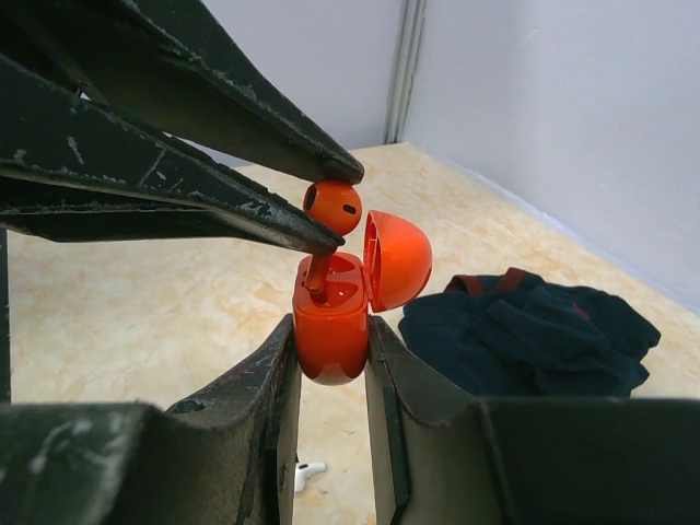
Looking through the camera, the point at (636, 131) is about 56 centimetres away.
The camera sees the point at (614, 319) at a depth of 40 centimetres.
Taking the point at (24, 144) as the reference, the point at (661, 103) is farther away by 46 centimetres.
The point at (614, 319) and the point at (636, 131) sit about 30 centimetres from each other.
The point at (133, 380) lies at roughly 38 centimetres from the camera.
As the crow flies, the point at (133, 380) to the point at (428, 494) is 38 centimetres.
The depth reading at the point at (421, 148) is 91 centimetres.
